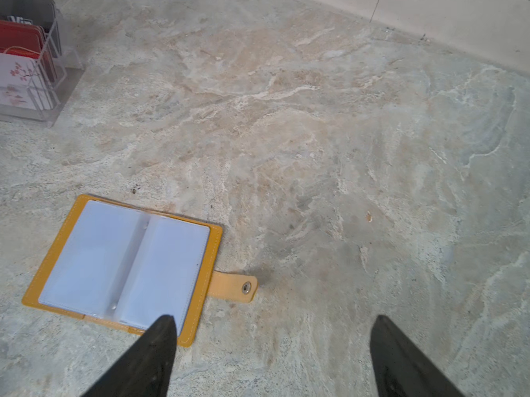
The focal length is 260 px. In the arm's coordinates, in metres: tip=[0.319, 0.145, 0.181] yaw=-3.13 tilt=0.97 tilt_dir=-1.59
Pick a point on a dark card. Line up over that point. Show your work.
Dark card: at (17, 8)
Going straight down, the gripper lands at: (257, 333)
Error right in the picture ≈ -0.285 m
Error up in the picture ≈ 0.315 m
Picture right, in the arm's axes = (cos(yaw), sin(yaw)) = (cos(-3.13), sin(-3.13)) = (-1.000, -0.012)
Picture up, in the arm's axes = (-sin(yaw), cos(yaw)) = (0.012, -1.000)
Move = error right × picture right + error up × picture up = -0.285 × (-1.000, -0.012) + 0.315 × (0.012, -1.000) = (0.289, -0.312) m
Goal = tip + move = (0.319, 0.145) + (0.289, -0.312) = (0.608, -0.167) m
Distance to move = √(0.289² + (-0.312)²) = 0.425 m
Lined up already (within 0.02 m)? 0.425 ≥ 0.02, so no
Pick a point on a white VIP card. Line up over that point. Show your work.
White VIP card: at (10, 72)
Going straight down, the gripper lands at: (257, 333)
Error right in the picture ≈ -0.285 m
Error up in the picture ≈ 0.246 m
Picture right, in the arm's axes = (cos(yaw), sin(yaw)) = (cos(-3.13), sin(-3.13)) = (-1.000, -0.012)
Picture up, in the arm's axes = (-sin(yaw), cos(yaw)) = (0.012, -1.000)
Move = error right × picture right + error up × picture up = -0.285 × (-1.000, -0.012) + 0.246 × (0.012, -1.000) = (0.288, -0.243) m
Goal = tip + move = (0.319, 0.145) + (0.288, -0.243) = (0.607, -0.098) m
Distance to move = √(0.288² + (-0.243)²) = 0.377 m
Lined up already (within 0.02 m)? 0.377 ≥ 0.02, so no
